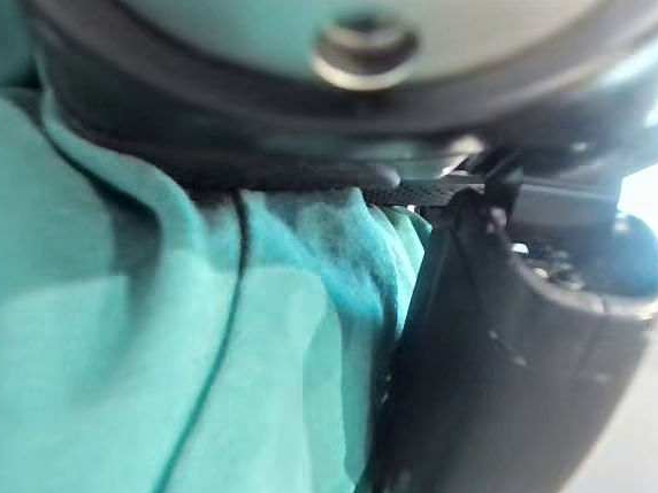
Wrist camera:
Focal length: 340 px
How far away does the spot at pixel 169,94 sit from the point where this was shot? About 5.3 cm from the camera.
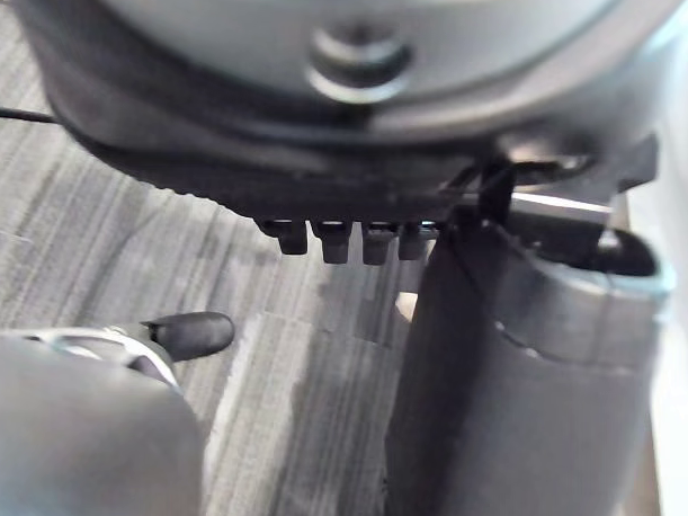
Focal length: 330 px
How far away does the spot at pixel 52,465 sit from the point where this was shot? About 10.4 cm from the camera.
